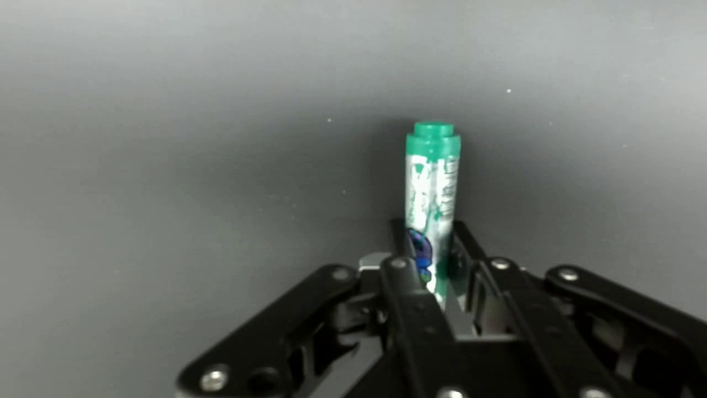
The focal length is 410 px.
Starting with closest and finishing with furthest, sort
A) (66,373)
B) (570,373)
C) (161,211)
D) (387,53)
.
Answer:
(570,373) → (387,53) → (161,211) → (66,373)

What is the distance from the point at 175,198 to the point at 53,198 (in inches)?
2.12

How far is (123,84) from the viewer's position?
16.1 centimetres

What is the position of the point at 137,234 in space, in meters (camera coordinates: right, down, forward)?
(-0.097, 0.015, 0.180)

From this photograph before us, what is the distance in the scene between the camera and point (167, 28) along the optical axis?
155mm

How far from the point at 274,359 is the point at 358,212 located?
0.092 metres

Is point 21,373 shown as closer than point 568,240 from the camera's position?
No

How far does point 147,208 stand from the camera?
0.577 ft

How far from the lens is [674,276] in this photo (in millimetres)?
177

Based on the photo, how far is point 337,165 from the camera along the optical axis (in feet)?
0.551

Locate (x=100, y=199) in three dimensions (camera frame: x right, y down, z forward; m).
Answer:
(-0.111, -0.001, 0.176)

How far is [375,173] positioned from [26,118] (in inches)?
5.71

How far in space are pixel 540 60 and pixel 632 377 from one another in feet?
0.363

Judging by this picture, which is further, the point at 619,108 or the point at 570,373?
the point at 619,108

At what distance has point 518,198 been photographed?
0.556 feet

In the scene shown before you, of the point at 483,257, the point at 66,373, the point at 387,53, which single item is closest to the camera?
the point at 483,257

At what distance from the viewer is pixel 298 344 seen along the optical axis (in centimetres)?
9.7

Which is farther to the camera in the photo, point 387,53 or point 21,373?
point 21,373

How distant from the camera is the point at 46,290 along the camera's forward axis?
0.189 meters

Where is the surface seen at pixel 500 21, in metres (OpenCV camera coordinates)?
(0.054, -0.067, 0.150)

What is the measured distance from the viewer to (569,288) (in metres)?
0.116

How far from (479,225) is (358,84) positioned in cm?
7.8

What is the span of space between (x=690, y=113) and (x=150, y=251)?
0.230 meters
